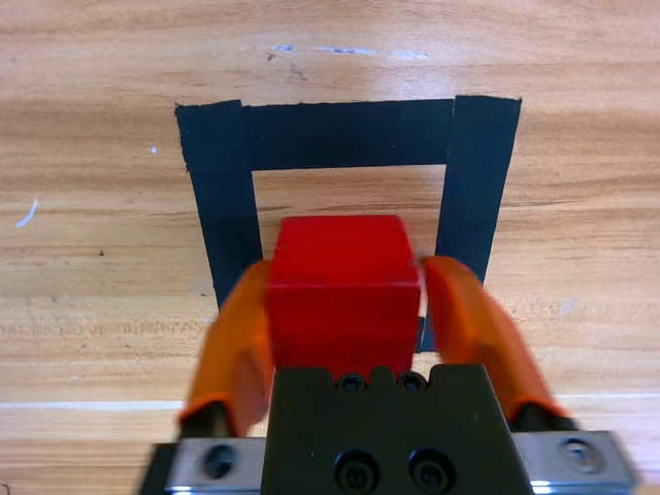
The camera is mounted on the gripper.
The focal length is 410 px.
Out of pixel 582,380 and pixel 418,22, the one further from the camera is pixel 582,380.
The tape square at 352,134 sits 12.4 cm from the camera.
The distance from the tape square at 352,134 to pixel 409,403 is 8.2 cm.
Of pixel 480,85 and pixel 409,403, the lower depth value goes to pixel 409,403.
